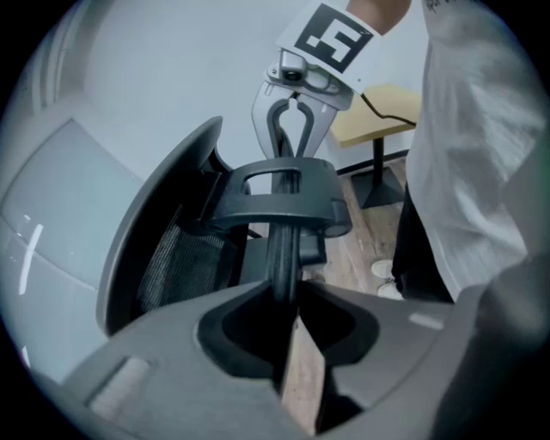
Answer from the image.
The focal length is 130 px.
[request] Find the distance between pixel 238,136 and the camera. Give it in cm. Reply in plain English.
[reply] Relative to the camera, pixel 238,136 sits at a depth of 84.5 centimeters.
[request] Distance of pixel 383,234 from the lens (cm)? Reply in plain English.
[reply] Pixel 383,234 lies at roughly 74.4 centimeters from the camera.
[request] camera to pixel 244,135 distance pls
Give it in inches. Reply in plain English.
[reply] In this image, the depth of pixel 244,135 is roughly 33.2 inches.
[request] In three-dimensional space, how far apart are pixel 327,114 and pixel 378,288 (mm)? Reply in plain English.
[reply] The straight-line distance between pixel 327,114 and pixel 378,288 is 926 millimeters.
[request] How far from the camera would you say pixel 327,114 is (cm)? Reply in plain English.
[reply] The camera sees pixel 327,114 at a depth of 12.1 centimeters.
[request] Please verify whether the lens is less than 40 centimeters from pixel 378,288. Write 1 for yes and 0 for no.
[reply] 0
